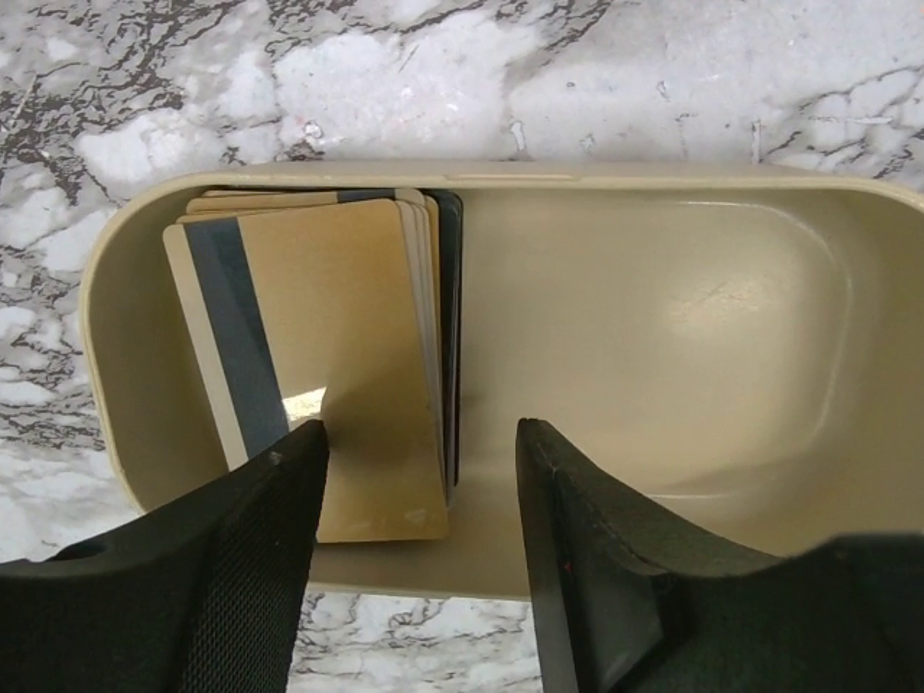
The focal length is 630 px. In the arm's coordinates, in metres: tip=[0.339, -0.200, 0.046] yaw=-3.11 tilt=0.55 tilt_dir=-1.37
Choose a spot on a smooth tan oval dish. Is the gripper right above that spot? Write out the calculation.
Smooth tan oval dish: pixel (737, 316)
Going straight down, the gripper lands at: (421, 432)
Offset right in the image ≈ 0.080 m
Offset up in the image ≈ 0.023 m
Image right, in the arm's axes = (cos(yaw), sin(yaw)) = (cos(-3.11), sin(-3.11)) = (-1.000, -0.032)
Image up, in the arm's axes = (-sin(yaw), cos(yaw)) = (0.032, -1.000)
Move = offset right × image right + offset up × image up = 0.080 × (-1.000, -0.032) + 0.023 × (0.032, -1.000) = (-0.079, -0.026) m
Goal = tip + move = (0.339, -0.200) + (-0.079, -0.026) = (0.260, -0.226) m
Length of the move = √((-0.079)² + (-0.026)²) = 0.083 m
Lined up (within 0.02 m)? 0.083 ≥ 0.02, so no
